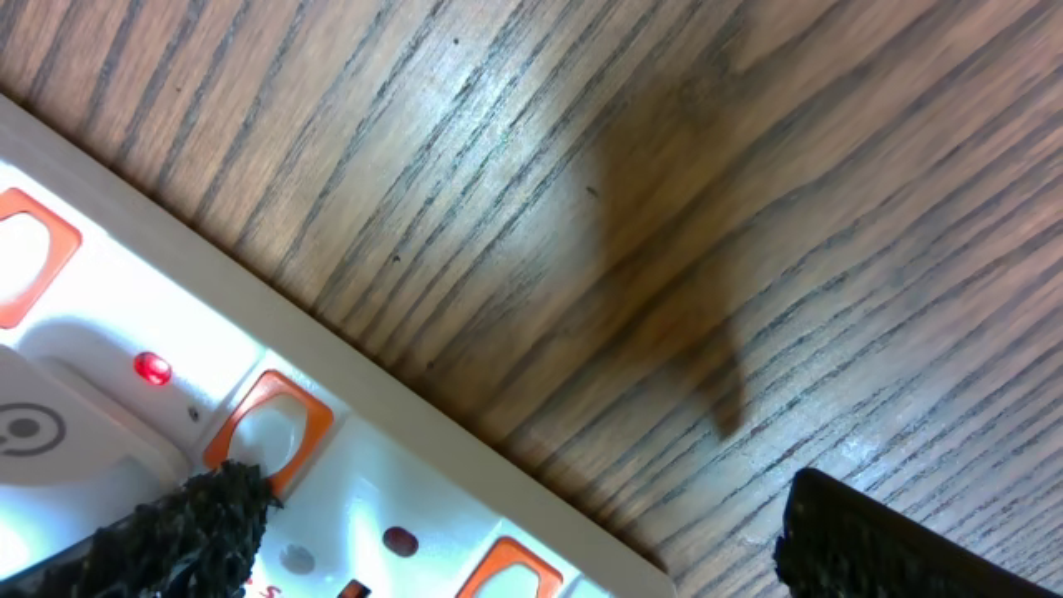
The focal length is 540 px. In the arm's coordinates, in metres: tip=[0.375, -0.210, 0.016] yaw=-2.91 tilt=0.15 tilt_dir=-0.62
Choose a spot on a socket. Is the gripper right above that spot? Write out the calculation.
Socket: at (100, 399)
Spot straight below the gripper: (537, 424)
Gap right in the picture ≈ -0.072 m
Gap up in the picture ≈ 0.018 m
Picture right, in the arm's axes = (cos(yaw), sin(yaw)) = (cos(-2.91), sin(-2.91)) = (-0.973, -0.230)
Picture up, in the arm's axes = (-sin(yaw), cos(yaw)) = (0.230, -0.973)
Move = gap right · picture right + gap up · picture up = -0.072 · (-0.973, -0.230) + 0.018 · (0.230, -0.973) = (0.074, -0.001) m
Goal = tip + move = (0.375, -0.210) + (0.074, -0.001) = (0.449, -0.211) m
Length of the move = √(0.074² + (-0.001)²) = 0.074 m
Lined up (within 0.02 m)? 0.074 ≥ 0.02, so no
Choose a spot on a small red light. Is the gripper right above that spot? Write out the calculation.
Small red light: at (153, 366)
Spot straight below the gripper: (537, 424)
Gap right in the picture ≈ -0.067 m
Gap up in the picture ≈ 0.021 m
Picture right, in the arm's axes = (cos(yaw), sin(yaw)) = (cos(-2.91), sin(-2.91)) = (-0.973, -0.230)
Picture up, in the arm's axes = (-sin(yaw), cos(yaw)) = (0.230, -0.973)
Move = gap right · picture right + gap up · picture up = -0.067 · (-0.973, -0.230) + 0.021 · (0.230, -0.973) = (0.070, -0.005) m
Goal = tip + move = (0.375, -0.210) + (0.070, -0.005) = (0.445, -0.215) m
Length of the move = √(0.070² + (-0.005)²) = 0.070 m
Lined up (within 0.02 m)? 0.070 ≥ 0.02, so no
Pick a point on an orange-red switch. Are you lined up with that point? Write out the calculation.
Orange-red switch: at (273, 427)
Spot straight below the gripper: (537, 424)
Gap right in the picture ≈ -0.047 m
Gap up in the picture ≈ 0.009 m
Picture right, in the arm's axes = (cos(yaw), sin(yaw)) = (cos(-2.91), sin(-2.91)) = (-0.973, -0.230)
Picture up, in the arm's axes = (-sin(yaw), cos(yaw)) = (0.230, -0.973)
Move = gap right · picture right + gap up · picture up = -0.047 · (-0.973, -0.230) + 0.009 · (0.230, -0.973) = (0.048, 0.002) m
Goal = tip + move = (0.375, -0.210) + (0.048, 0.002) = (0.423, -0.208) m
Length of the move = √(0.048² + 0.002²) = 0.048 m
Lined up (within 0.02 m)? 0.048 ≥ 0.02, so no
